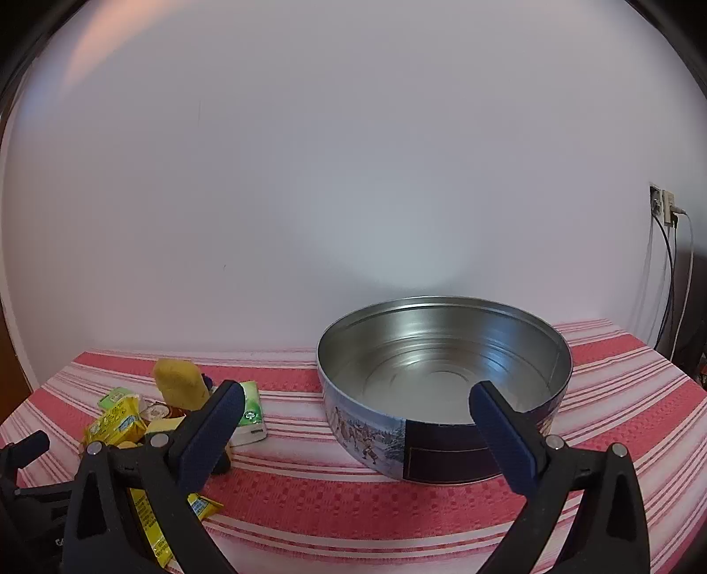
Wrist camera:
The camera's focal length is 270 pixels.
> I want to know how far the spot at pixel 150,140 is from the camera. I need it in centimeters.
23.9 cm, roughly.
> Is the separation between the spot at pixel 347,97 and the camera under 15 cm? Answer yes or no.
No.
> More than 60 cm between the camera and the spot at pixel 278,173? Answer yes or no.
No.
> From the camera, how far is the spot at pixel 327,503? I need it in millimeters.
The spot at pixel 327,503 sits about 149 mm away.
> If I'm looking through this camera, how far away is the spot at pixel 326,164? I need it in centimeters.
Somewhere near 26.5 cm.
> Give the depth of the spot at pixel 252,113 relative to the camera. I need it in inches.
It's roughly 9.5 in from the lens.
